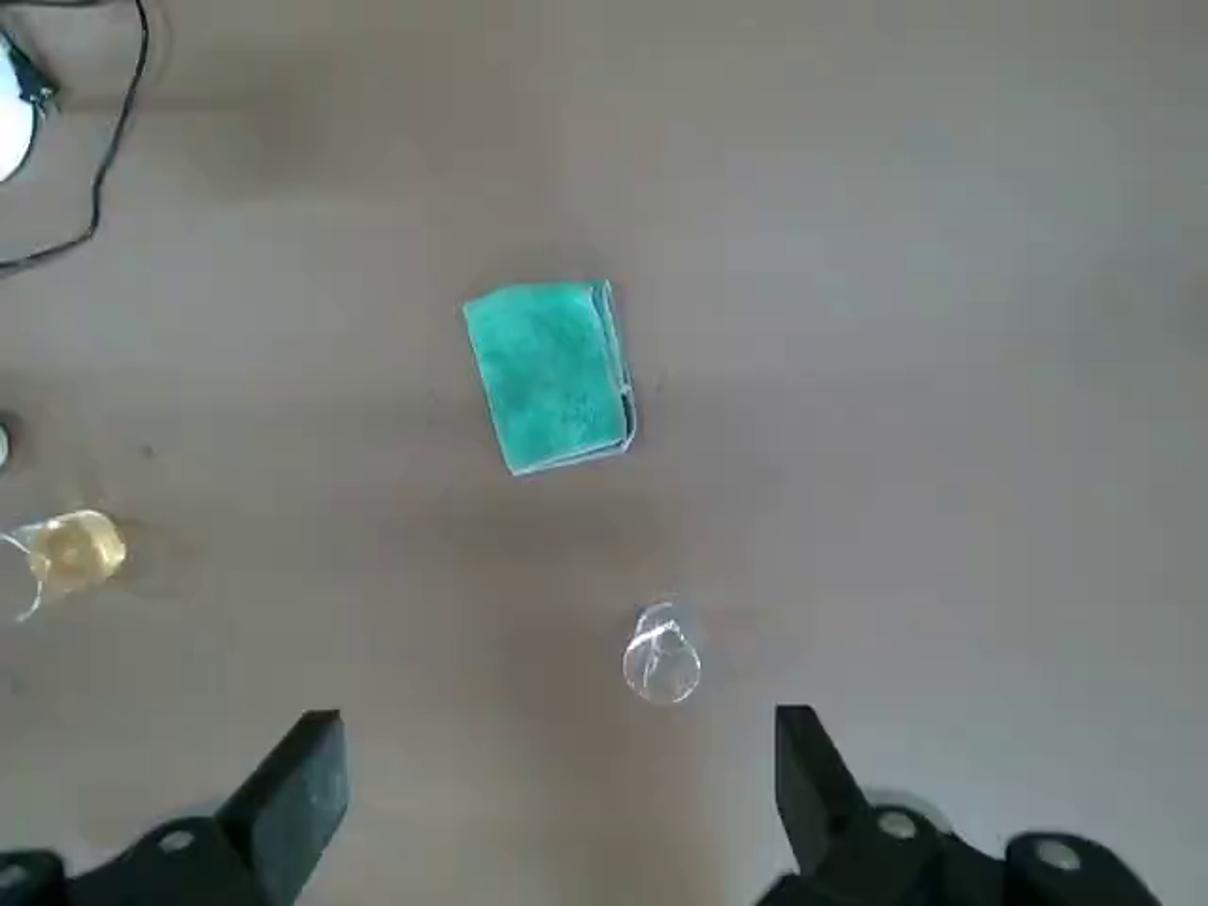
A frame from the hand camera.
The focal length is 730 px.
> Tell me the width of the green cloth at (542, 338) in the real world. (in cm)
12 centimeters.
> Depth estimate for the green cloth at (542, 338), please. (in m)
0.58 meters.
